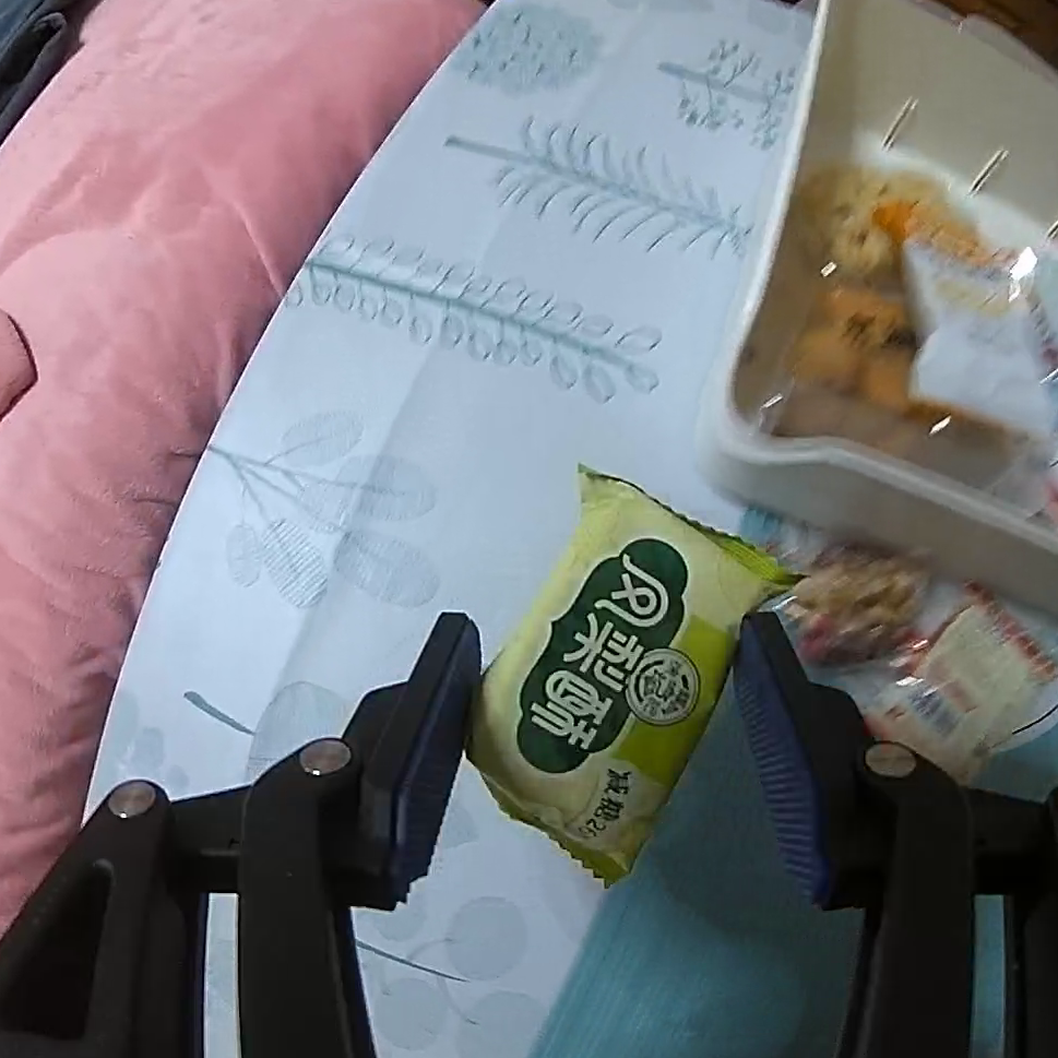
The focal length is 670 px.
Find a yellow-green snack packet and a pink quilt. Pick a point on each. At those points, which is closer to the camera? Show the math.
Yellow-green snack packet: pixel (598, 696), depth ≈ 10.9 cm
Pink quilt: pixel (143, 217), depth ≈ 40.9 cm
Comparison: 10.9 < 40.9
Answer: yellow-green snack packet
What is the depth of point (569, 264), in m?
0.28
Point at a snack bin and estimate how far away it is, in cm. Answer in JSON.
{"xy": [877, 50], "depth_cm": 27.4}
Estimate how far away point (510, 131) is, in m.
0.30
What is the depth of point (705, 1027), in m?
0.19
